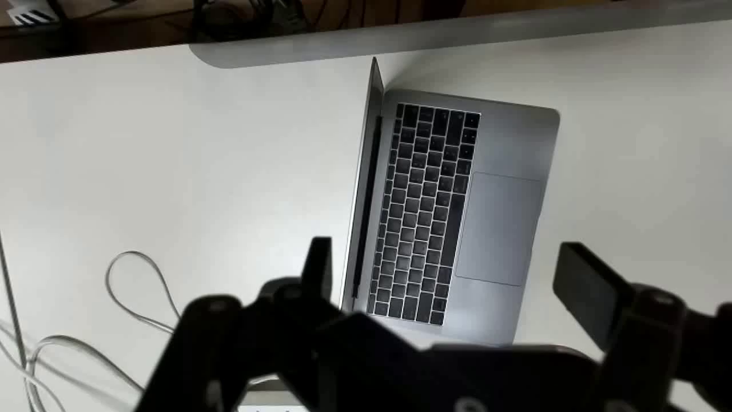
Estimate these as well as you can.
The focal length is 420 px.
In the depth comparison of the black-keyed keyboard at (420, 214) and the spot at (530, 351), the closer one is the spot at (530, 351).
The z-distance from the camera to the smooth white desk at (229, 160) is 22 inches.
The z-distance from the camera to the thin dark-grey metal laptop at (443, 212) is 21 inches.
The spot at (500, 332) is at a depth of 22 inches.
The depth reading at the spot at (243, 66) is 21 inches.
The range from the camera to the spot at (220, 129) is 21 inches.
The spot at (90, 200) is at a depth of 22 inches.
